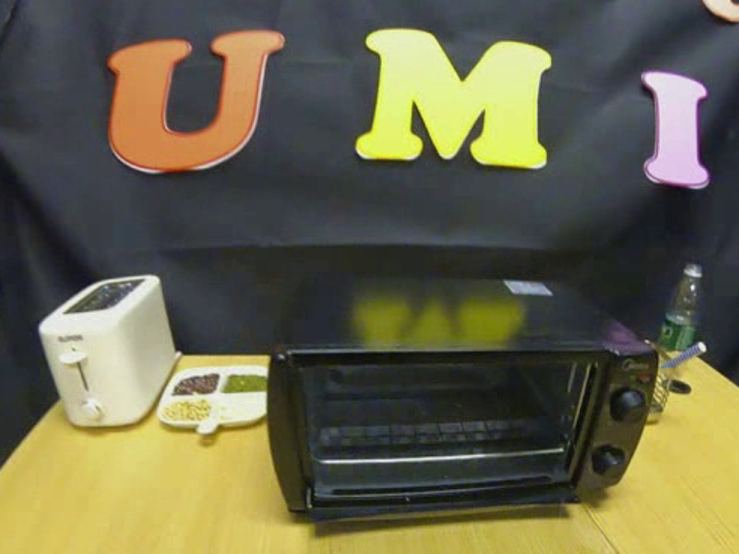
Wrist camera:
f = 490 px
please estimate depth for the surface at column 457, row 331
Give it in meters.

about 0.355 meters

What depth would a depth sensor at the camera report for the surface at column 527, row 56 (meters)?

about 0.737 meters

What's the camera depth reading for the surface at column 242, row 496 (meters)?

about 0.390 meters

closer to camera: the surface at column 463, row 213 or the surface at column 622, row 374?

the surface at column 622, row 374

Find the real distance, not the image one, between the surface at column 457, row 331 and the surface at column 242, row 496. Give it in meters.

about 0.261 meters

